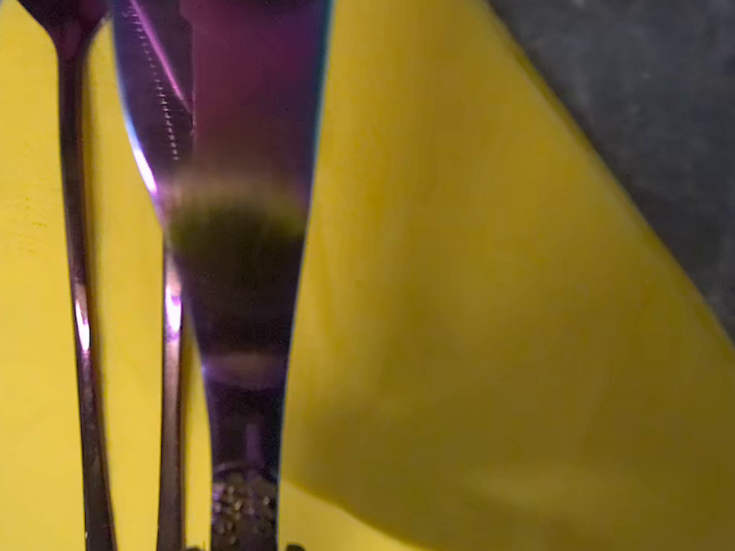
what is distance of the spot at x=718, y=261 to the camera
8.3 cm
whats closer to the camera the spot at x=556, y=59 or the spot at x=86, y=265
The spot at x=556, y=59
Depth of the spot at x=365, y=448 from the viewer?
10.3 cm
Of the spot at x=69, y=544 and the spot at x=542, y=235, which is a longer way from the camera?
The spot at x=69, y=544
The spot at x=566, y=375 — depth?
9.0 cm
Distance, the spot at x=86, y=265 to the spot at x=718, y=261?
11.1 cm
